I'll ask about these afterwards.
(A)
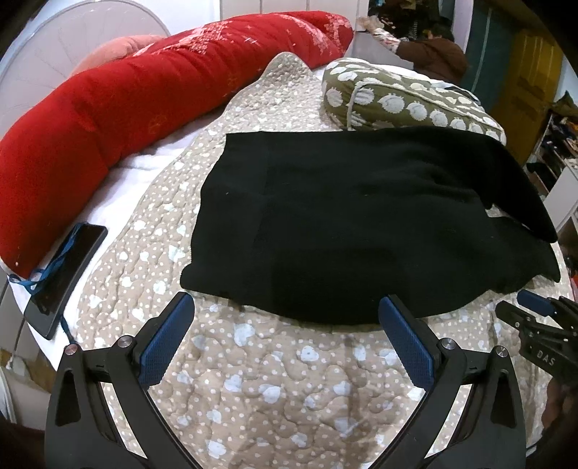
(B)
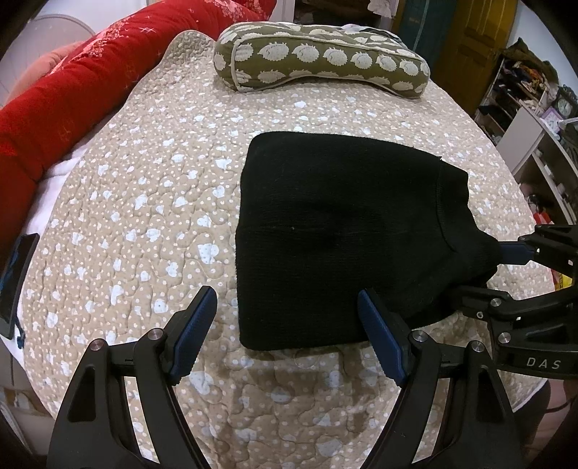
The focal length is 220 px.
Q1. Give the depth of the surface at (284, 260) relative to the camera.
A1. approximately 11.6 centimeters

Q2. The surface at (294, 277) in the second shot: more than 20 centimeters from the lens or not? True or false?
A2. false

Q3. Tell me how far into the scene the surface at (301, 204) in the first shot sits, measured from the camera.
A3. approximately 19.8 centimeters

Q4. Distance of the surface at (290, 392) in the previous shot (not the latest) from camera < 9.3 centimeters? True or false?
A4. false

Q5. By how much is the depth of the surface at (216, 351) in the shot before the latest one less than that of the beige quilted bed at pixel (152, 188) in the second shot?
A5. 5.3 centimeters

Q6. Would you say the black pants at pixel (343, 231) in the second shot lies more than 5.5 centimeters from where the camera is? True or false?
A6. true

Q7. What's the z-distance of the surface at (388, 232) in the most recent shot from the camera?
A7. approximately 13.3 centimeters

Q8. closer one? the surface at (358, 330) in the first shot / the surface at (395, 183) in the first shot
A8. the surface at (358, 330) in the first shot

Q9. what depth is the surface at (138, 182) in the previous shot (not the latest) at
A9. approximately 25.3 centimeters

